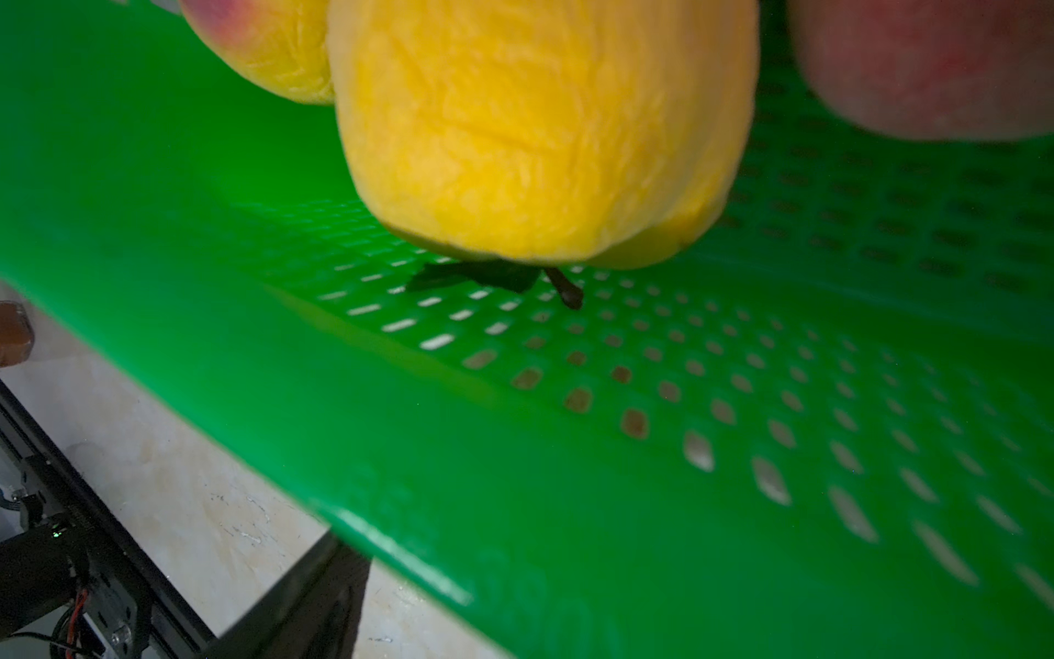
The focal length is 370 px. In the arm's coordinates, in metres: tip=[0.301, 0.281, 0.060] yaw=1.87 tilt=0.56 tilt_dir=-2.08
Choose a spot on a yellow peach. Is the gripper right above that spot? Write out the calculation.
Yellow peach: pixel (542, 126)
Where the gripper would land: (564, 458)
Gap right in the image ≈ 0.020 m (measured parallel to the ground, though from here the point appears left of the landing spot)
Gap up in the image ≈ 0.076 m
Image right, in the arm's axes = (cos(yaw), sin(yaw)) = (cos(1.87), sin(1.87)) = (-0.295, 0.956)
Image up, in the arm's axes = (-sin(yaw), cos(yaw)) = (-0.956, -0.295)
Move = gap right · image right + gap up · image up = 0.020 · (-0.295, 0.956) + 0.076 · (-0.956, -0.295) = (-0.079, -0.003) m
Goal = tip + move = (0.301, 0.281) + (-0.079, -0.003) = (0.222, 0.278) m
Distance to move = √((-0.079)² + (-0.003)²) = 0.079 m
Lined up (within 0.02 m)? 0.079 ≥ 0.02, so no
